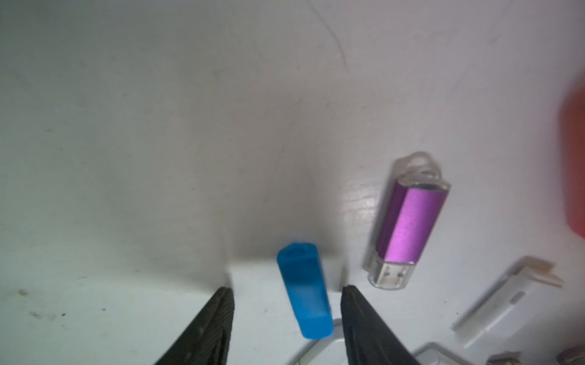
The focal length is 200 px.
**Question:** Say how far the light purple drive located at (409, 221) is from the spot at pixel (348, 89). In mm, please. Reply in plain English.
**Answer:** ~49 millimetres

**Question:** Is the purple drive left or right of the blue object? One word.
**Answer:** Right

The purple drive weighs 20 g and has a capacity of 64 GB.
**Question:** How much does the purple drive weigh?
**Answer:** The purple drive weighs 20 g.

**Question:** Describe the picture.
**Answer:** Two dark gripper fingers are positioned around a blue object on a scuffed white surface, with a purple and silver USB drive and other small items nearby.

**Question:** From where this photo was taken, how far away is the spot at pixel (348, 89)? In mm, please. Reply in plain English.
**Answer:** The spot at pixel (348, 89) sits about 62 millimetres away.

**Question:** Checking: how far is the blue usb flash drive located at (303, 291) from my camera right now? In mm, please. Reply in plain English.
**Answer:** 90 millimetres.

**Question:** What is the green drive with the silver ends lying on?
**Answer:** It's purple, not green; a white surface.

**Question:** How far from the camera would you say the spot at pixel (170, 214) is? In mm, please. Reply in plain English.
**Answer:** Maybe 81 millimetres.

